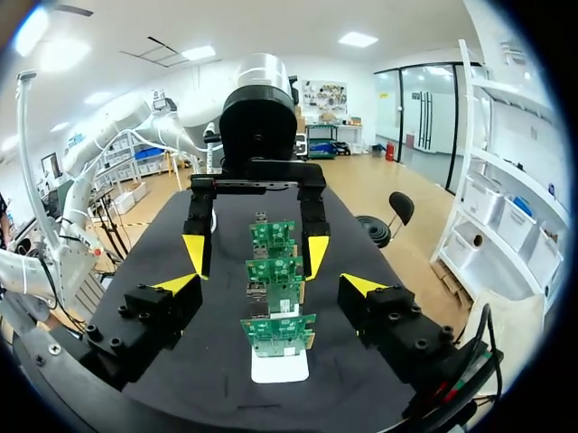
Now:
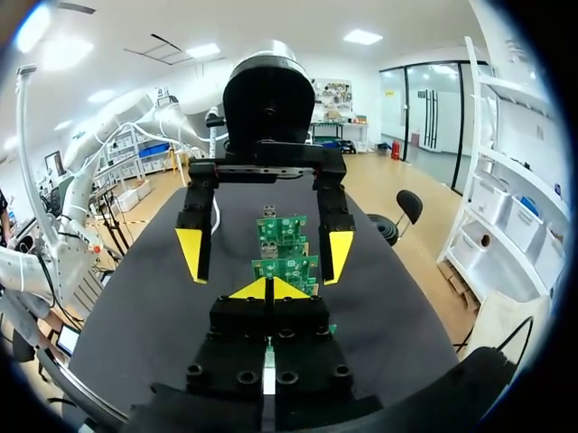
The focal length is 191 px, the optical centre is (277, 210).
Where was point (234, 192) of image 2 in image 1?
[229, 196]
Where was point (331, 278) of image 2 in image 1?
[310, 274]
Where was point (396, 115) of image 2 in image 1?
[390, 117]
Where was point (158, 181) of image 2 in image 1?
[154, 184]
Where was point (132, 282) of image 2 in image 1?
[134, 283]
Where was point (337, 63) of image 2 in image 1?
[332, 65]
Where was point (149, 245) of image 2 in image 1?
[149, 248]
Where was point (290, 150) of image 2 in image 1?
[277, 166]
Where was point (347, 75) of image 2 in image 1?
[342, 77]
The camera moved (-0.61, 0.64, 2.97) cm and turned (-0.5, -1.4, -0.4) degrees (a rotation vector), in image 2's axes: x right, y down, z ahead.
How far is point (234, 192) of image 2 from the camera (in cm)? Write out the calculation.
In image 1: (229, 196)
Lens distortion: small
Without the rotation = (229, 196) rotated by (0.5, 1.4, 0.4) degrees = (234, 194)
Shift in y = 194 - 192 = 2 px, too small to triangulate
Depth: about 68.8 cm
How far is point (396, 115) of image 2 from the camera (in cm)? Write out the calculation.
In image 1: (390, 117)
Lens distortion: too large to triangulate
Depth: about 341.3 cm
